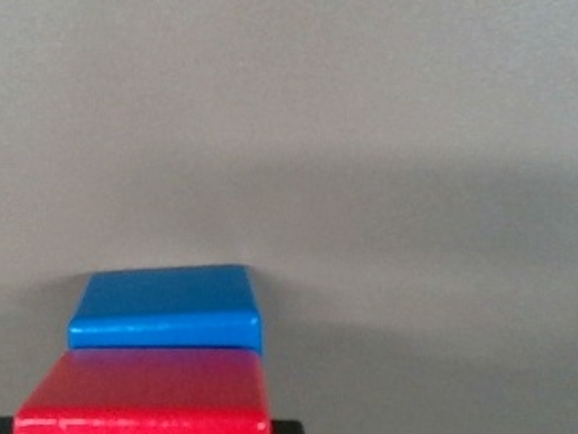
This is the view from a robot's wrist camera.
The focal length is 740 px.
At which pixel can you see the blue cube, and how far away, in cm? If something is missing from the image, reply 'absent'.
(167, 307), 19.4 centimeters
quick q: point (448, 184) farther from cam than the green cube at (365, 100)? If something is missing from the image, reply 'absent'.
absent
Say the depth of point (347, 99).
about 22.9 centimeters
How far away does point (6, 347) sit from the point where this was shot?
about 22.9 centimeters
